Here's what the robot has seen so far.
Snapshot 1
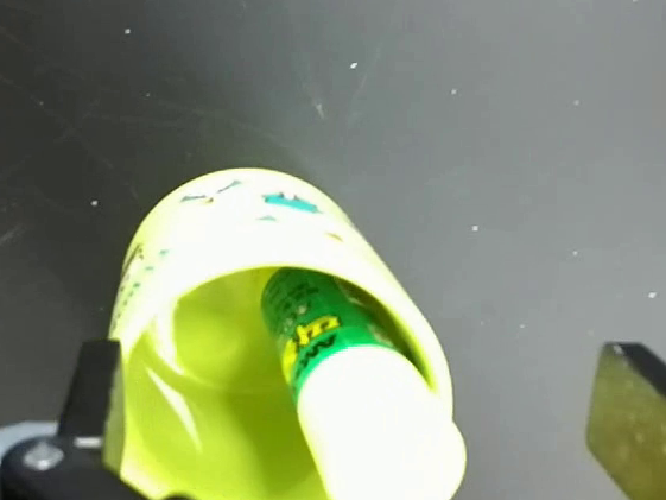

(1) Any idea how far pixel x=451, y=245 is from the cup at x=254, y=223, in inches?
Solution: 4.1 inches
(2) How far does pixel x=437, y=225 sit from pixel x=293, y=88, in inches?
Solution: 2.7 inches
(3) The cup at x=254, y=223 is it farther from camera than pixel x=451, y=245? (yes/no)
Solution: no
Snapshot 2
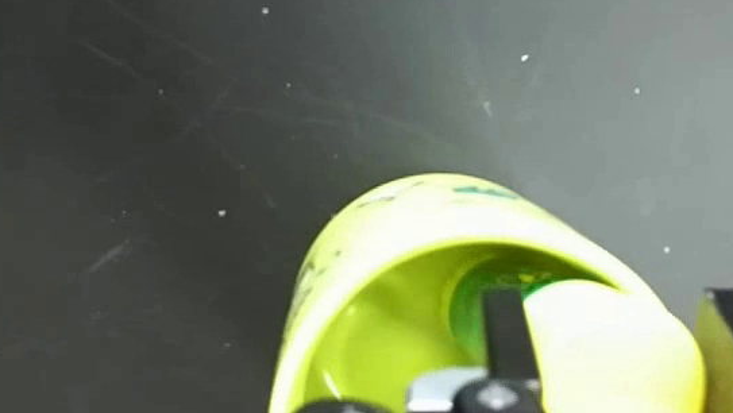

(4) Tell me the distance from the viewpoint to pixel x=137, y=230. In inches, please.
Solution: 11.1 inches
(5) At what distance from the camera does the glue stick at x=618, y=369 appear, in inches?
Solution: 6.3 inches
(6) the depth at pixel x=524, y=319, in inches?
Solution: 5.9 inches
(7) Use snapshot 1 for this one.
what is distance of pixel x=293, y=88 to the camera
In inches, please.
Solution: 11.1 inches
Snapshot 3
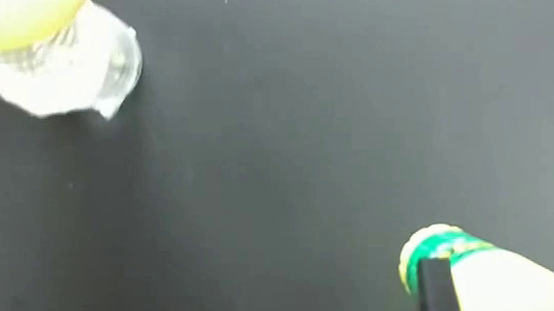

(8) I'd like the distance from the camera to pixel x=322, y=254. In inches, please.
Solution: 16.3 inches
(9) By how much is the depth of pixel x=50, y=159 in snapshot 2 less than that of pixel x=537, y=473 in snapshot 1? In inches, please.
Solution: 2.6 inches
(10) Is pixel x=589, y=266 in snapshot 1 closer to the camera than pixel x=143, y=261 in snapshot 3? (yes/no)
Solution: yes
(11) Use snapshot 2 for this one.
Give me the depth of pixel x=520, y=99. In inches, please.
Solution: 11.0 inches
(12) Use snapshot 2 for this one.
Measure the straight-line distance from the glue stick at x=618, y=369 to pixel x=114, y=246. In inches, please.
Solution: 6.5 inches
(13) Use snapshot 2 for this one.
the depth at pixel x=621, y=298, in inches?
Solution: 6.6 inches
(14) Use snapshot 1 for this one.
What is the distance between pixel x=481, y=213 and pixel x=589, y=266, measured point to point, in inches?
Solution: 1.7 inches
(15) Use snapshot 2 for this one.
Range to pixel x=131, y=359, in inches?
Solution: 11.3 inches
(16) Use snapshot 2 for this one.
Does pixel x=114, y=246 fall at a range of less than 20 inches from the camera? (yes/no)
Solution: yes
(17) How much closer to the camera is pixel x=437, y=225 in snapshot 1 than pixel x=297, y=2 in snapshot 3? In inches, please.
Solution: 4.1 inches
